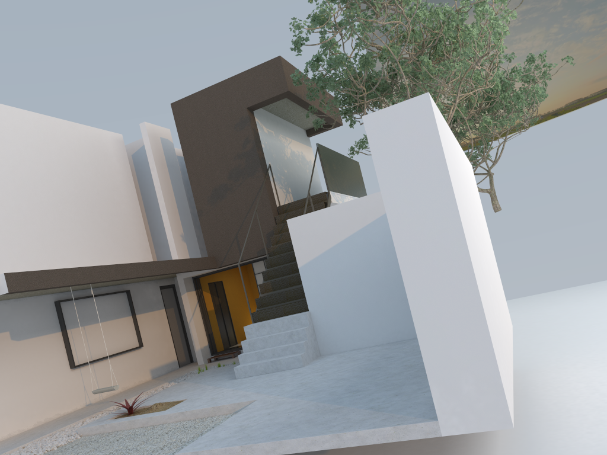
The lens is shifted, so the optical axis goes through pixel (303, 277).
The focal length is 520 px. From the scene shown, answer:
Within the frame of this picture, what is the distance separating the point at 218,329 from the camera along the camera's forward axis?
13.0 m

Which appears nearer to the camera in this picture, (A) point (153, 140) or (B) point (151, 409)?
(B) point (151, 409)

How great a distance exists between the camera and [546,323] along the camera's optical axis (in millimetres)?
10422

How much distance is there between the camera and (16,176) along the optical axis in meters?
9.56

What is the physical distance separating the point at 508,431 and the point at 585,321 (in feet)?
17.9

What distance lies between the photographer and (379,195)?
7814mm

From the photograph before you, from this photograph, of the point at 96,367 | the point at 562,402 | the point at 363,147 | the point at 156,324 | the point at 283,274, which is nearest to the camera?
the point at 562,402

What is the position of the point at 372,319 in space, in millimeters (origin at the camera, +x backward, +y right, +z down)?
(-7999, 1056, 644)

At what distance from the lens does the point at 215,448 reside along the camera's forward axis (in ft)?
14.6

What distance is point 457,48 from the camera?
8.66 meters

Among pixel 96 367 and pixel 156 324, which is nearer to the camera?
pixel 96 367

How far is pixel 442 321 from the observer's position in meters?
3.66

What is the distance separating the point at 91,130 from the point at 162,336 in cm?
492

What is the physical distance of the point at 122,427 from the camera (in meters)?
6.89

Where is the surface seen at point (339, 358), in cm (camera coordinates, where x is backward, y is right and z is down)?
(-760, 53, 119)

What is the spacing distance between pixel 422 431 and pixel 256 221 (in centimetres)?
777

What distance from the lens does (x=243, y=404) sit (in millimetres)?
6182

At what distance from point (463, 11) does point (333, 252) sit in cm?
472

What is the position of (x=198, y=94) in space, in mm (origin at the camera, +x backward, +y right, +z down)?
(-11235, -2246, -3919)

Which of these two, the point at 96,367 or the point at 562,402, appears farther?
the point at 96,367

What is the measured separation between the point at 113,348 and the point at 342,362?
5.66m

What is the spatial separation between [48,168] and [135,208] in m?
2.43

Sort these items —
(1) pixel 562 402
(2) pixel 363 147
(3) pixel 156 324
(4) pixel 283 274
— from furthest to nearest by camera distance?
(3) pixel 156 324 → (2) pixel 363 147 → (4) pixel 283 274 → (1) pixel 562 402
